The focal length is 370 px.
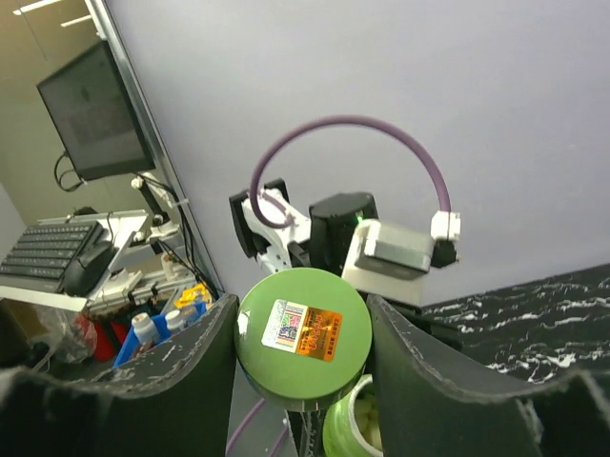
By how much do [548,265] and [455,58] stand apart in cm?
45.1

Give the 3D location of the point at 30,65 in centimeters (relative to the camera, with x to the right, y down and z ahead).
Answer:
(-94.6, -57.0, 125.7)

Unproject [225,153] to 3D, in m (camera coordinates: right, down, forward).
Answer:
(-0.146, -0.139, 0.657)

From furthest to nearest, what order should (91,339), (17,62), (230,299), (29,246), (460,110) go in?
(91,339) > (17,62) > (29,246) > (460,110) > (230,299)

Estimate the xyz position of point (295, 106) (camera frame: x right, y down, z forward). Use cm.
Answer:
(-2.1, -20.9, 61.6)

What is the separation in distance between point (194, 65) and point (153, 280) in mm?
695

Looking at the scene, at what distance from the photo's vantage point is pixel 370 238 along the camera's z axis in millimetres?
221

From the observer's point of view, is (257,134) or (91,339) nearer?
(257,134)

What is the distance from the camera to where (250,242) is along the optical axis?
1.913 feet

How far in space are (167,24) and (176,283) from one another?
2.215ft

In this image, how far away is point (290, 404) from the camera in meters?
0.119

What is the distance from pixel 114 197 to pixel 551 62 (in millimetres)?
1326

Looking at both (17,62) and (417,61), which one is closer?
(417,61)

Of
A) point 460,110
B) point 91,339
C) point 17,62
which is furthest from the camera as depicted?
point 91,339

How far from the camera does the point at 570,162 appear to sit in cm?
64.7

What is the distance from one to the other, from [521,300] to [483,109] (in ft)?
1.175

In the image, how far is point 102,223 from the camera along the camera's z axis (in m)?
0.598

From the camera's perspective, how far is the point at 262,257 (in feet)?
1.887

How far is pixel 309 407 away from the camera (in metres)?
0.121

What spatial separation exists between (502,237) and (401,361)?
2.343ft

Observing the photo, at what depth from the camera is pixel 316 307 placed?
0.438 feet

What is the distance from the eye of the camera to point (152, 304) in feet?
3.497
